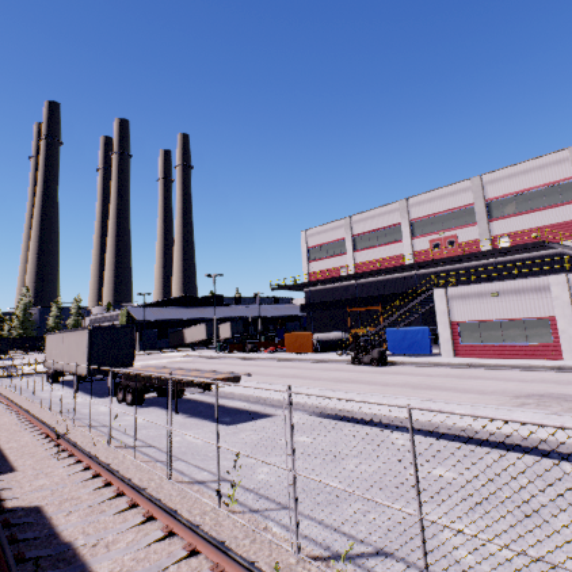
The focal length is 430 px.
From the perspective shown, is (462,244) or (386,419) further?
(462,244)

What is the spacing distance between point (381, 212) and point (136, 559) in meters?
43.5

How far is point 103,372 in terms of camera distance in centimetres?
2616

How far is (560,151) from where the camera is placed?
106 ft

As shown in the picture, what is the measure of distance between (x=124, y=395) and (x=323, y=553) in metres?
18.0

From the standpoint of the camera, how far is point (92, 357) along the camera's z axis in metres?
25.9

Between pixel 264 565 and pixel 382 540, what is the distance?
179cm

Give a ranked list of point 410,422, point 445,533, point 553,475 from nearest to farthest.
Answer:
1. point 410,422
2. point 445,533
3. point 553,475

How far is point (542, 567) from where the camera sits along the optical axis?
20.4 feet

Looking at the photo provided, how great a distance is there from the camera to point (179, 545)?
660cm

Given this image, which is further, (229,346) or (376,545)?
(229,346)

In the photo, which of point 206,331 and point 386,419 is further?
point 206,331

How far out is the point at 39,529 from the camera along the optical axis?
7482mm

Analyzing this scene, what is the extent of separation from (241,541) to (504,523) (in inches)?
168

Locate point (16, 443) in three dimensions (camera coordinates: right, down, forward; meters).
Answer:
(-7.89, 4.54, 13.58)

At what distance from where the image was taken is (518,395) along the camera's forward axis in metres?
17.2

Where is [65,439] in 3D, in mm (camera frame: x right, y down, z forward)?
(-6056, 4152, 12695)

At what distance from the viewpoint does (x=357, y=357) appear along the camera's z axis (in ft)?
105

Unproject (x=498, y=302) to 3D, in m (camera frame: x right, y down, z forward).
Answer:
(14.03, 1.00, 28.67)

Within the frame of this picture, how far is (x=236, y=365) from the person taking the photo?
39661mm

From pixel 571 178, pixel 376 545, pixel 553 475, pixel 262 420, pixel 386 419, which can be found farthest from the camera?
pixel 571 178

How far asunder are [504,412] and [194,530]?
1020 cm

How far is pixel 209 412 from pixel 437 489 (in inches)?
461
